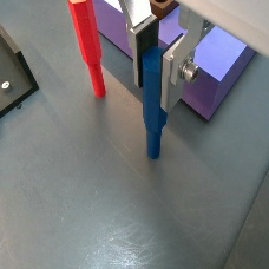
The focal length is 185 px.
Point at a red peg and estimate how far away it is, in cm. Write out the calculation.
Pixel: (87, 46)
Edges: (79, 45), (100, 41)
Apparent size = sqrt((100 - 79)**2 + (45 - 41)**2) = 21 px
Real size ~ 2.2 cm
Distance = focal length * real size / apparent size = 185 * 2.2 / 21 = 19.4 cm
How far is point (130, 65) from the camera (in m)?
0.277
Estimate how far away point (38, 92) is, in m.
0.254
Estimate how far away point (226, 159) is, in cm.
20.6
